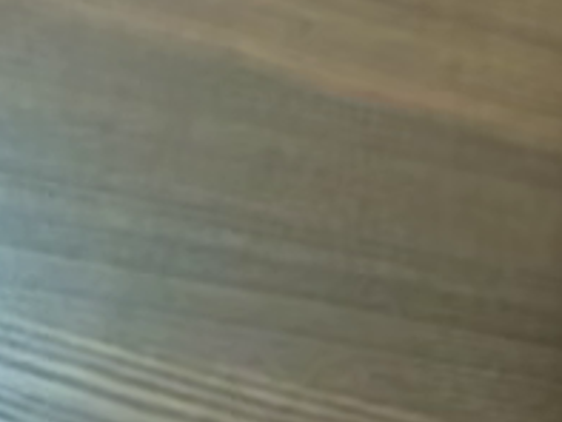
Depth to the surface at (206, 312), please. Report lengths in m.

I'd estimate 0.325 m.

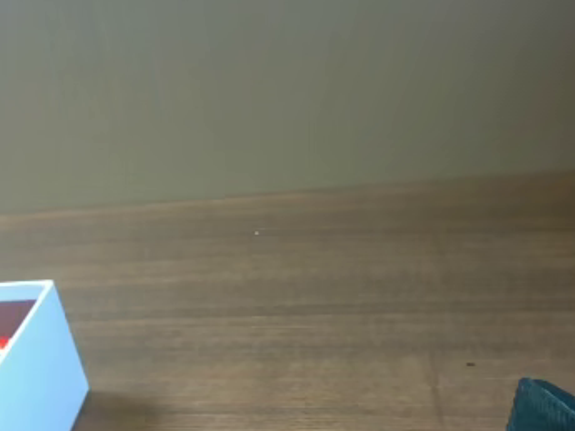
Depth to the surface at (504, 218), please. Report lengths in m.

I'd estimate 0.539 m.

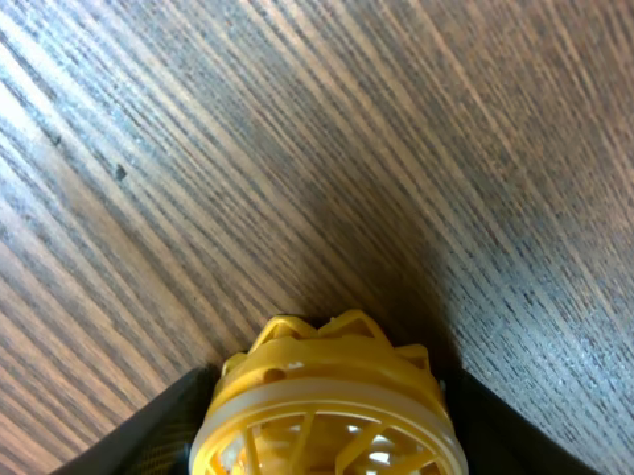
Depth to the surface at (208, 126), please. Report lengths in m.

I'd estimate 0.074 m.

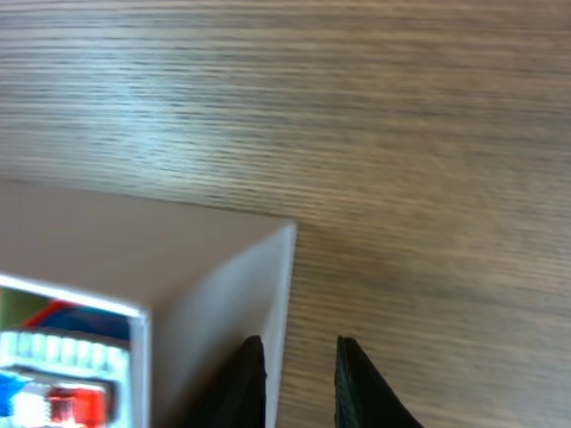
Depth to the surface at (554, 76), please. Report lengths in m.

I'd estimate 0.117 m.

